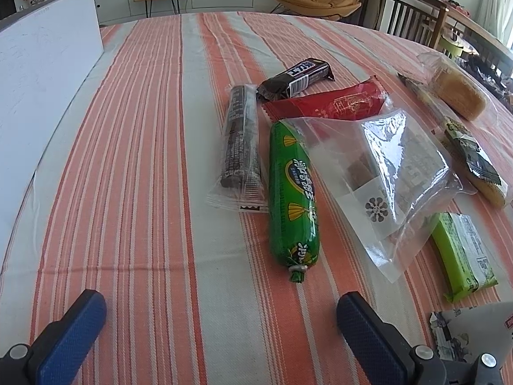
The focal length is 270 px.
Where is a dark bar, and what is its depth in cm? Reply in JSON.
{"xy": [294, 78], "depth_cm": 19.7}
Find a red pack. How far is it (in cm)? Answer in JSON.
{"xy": [331, 105], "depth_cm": 17.0}
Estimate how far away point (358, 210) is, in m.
0.130
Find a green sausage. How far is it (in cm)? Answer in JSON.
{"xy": [294, 198], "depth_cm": 12.0}
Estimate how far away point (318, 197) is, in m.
0.145
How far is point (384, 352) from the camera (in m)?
0.065
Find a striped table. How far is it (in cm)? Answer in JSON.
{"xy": [146, 159], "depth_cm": 16.2}
